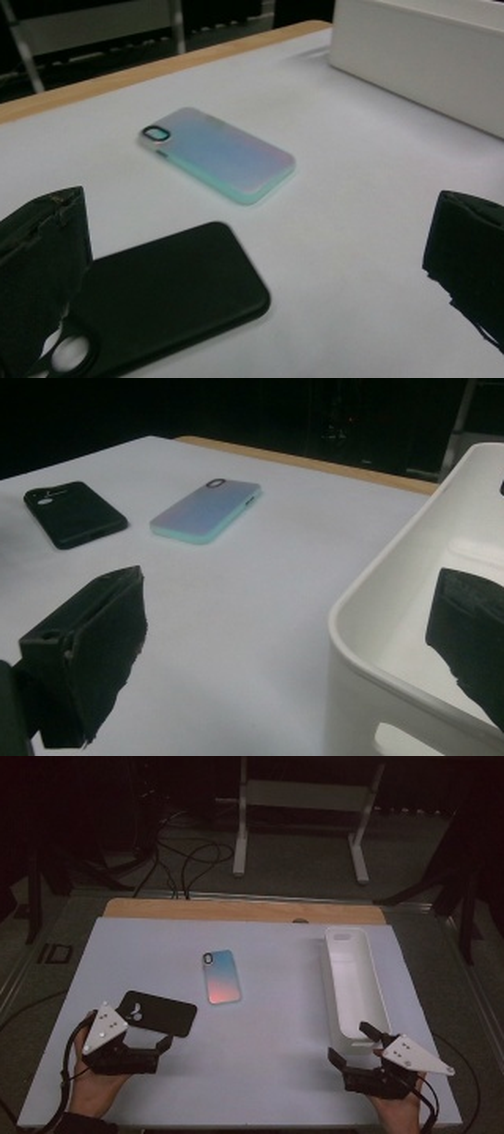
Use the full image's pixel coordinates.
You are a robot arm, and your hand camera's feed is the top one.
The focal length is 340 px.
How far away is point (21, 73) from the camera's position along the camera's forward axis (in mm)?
1694

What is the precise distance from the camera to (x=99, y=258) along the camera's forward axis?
0.707 ft

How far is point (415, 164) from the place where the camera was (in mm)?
324

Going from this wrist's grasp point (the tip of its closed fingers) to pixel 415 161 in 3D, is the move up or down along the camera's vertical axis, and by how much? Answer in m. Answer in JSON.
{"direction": "up", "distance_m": 0.033}

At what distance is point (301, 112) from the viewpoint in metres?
0.39

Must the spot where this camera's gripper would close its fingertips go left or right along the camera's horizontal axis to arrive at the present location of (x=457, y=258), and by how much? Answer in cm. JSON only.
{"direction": "right", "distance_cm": 4.7}

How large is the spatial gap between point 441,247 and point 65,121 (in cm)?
37.6

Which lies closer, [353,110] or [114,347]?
[114,347]

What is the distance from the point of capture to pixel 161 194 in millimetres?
278

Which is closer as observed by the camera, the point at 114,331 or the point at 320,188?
the point at 114,331

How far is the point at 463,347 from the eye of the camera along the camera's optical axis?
200mm

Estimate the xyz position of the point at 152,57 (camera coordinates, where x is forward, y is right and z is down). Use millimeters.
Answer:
(2057, -616, -809)

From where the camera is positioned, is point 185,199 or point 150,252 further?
point 185,199

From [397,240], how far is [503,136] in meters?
0.20

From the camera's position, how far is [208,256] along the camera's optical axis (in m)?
0.22

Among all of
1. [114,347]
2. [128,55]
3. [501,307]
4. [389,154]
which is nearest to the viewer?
[501,307]

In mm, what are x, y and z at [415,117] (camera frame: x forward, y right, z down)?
(388, 177, -78)

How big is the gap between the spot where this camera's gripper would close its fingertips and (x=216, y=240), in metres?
0.12

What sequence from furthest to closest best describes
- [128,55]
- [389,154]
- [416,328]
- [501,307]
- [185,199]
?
[128,55]
[389,154]
[185,199]
[416,328]
[501,307]

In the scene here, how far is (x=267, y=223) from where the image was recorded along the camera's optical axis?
26.1 centimetres

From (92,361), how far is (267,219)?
0.15 metres

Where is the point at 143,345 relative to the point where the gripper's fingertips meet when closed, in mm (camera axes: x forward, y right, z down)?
(64, -58, 76)

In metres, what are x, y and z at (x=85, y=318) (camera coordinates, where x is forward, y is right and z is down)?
(0.185, -0.094, 0.073)

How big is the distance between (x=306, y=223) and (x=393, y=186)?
0.297ft

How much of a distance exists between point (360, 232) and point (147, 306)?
0.521 feet

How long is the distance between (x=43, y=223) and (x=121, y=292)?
14.8 centimetres

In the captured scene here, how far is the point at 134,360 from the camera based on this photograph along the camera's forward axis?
17.3 cm
